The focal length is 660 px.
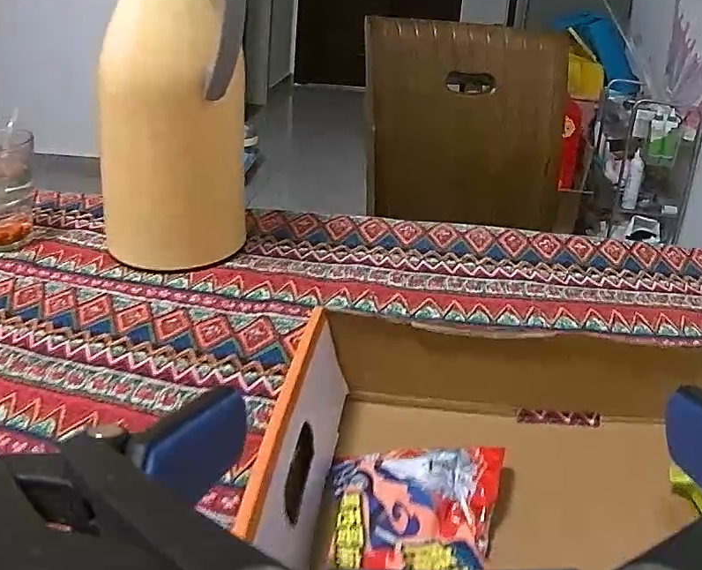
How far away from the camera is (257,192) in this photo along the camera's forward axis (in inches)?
112.76

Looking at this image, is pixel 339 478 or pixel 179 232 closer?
pixel 339 478

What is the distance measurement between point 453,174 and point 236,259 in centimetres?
67.5

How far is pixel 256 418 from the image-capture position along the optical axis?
1.393 ft

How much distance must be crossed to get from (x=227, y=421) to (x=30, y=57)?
314.5 cm

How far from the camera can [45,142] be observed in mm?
2877

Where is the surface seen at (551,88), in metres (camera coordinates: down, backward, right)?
(-0.373, -1.171, 0.376)

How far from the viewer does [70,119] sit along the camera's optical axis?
2.814 m

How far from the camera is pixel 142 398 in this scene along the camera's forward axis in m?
0.435

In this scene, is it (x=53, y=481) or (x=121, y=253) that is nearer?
(x=53, y=481)

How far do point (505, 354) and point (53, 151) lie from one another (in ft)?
9.828

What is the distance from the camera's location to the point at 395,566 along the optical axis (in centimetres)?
29.0

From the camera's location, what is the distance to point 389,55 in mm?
1127

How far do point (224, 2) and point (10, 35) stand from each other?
2810 mm

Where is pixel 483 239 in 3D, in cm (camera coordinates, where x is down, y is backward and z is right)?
(-4.7, -67.2, 13.7)

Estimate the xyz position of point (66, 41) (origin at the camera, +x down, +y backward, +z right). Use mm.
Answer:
(-1053, -2644, -1325)

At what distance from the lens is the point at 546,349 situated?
405 millimetres

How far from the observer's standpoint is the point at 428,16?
4.569 m

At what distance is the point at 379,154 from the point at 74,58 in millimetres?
2146

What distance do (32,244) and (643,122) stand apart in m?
1.858

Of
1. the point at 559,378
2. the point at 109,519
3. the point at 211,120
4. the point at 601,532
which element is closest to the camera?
the point at 109,519

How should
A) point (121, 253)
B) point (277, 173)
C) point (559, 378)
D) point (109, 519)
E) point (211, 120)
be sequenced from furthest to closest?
1. point (277, 173)
2. point (121, 253)
3. point (211, 120)
4. point (559, 378)
5. point (109, 519)

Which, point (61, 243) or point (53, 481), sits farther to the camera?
point (61, 243)
